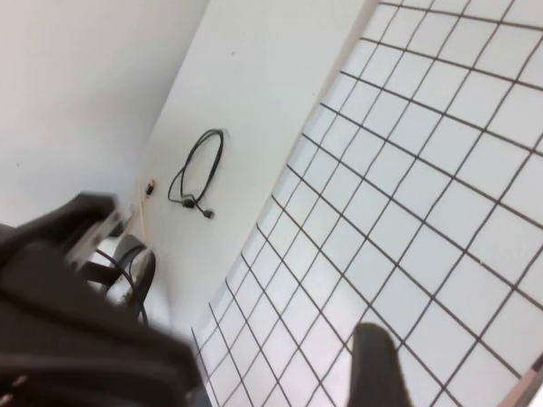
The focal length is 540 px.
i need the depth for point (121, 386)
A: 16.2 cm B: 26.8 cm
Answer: A
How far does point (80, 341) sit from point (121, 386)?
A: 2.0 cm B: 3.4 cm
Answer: A
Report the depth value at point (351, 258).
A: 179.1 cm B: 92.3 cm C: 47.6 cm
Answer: C
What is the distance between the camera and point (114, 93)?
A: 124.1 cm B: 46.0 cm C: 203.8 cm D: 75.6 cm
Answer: A
